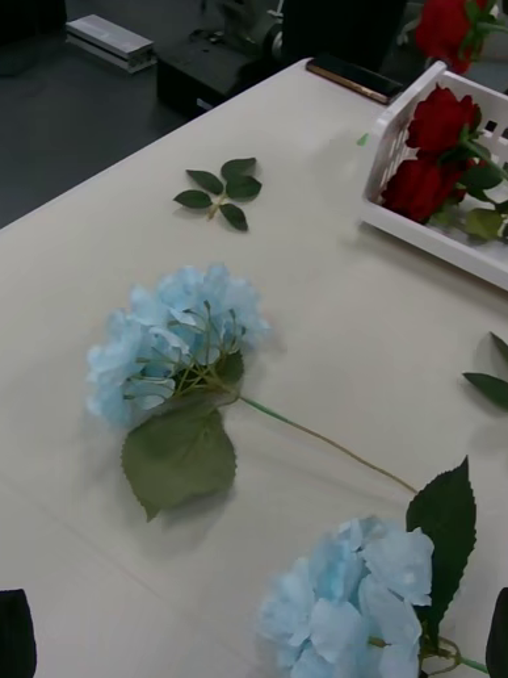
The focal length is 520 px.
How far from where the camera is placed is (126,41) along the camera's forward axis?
241.2 cm

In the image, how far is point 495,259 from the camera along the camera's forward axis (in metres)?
0.569

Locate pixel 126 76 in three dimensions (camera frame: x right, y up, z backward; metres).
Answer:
(-0.585, 1.207, -2.389)

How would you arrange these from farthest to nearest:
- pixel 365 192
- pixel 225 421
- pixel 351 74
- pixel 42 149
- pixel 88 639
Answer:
pixel 42 149 > pixel 351 74 > pixel 365 192 > pixel 225 421 > pixel 88 639

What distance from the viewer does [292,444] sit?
16.72 inches

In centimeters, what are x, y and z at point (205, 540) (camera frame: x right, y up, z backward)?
(-3.5, -14.4, -36.4)

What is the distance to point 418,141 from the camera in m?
0.592

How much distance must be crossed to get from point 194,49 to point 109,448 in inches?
90.62

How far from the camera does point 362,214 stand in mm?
609

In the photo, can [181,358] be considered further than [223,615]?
Yes

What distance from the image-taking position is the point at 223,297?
435mm

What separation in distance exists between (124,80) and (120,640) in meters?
2.506

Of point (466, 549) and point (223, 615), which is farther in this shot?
point (223, 615)

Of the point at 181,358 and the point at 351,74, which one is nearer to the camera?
the point at 181,358

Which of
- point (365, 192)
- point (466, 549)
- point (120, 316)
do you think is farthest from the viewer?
point (365, 192)

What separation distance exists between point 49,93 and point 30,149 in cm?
42.0

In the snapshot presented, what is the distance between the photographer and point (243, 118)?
29.96 inches

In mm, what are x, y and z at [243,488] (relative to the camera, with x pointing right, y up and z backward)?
(-8, -115, -394)

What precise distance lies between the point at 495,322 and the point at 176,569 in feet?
1.394

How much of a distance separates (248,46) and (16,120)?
99.3 cm

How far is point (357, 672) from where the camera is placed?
0.248 m

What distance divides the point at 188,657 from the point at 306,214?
48.7 cm

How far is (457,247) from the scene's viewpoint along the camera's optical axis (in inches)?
22.59
